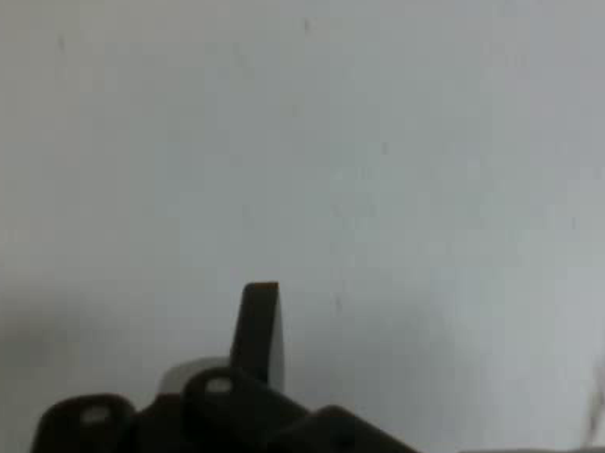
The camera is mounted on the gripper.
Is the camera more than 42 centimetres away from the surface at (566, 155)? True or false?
False.
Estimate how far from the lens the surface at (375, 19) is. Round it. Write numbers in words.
Thirty-two centimetres.
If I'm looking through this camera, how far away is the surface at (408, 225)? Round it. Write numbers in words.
Thirty-two centimetres.
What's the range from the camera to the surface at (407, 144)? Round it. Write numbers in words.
Thirty-two centimetres.
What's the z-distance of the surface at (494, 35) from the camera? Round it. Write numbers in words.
Thirty-three centimetres.
